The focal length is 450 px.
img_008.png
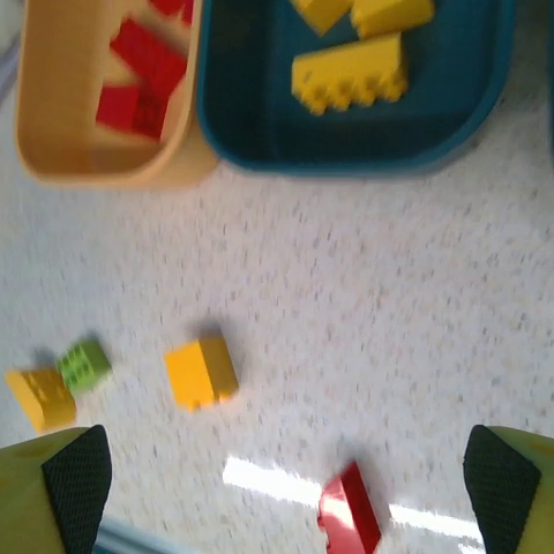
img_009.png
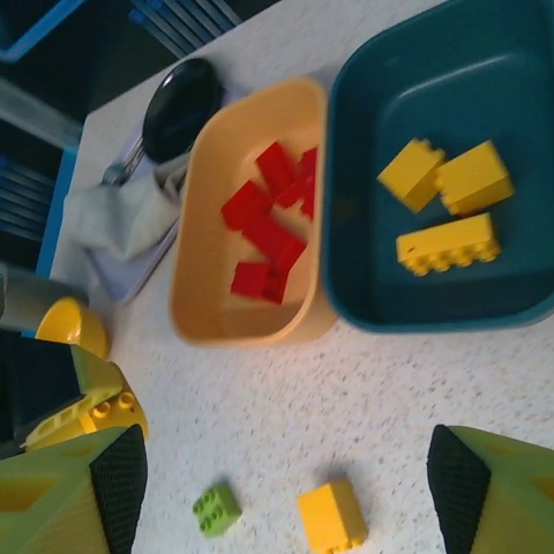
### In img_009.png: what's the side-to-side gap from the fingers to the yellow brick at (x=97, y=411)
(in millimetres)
112 to the left

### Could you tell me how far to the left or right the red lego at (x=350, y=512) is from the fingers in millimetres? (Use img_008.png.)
37 to the right

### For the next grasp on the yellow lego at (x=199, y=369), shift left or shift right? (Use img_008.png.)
left

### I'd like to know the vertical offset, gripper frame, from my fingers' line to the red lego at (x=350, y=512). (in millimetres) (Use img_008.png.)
151 down

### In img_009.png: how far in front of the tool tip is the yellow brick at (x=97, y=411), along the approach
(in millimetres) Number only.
139

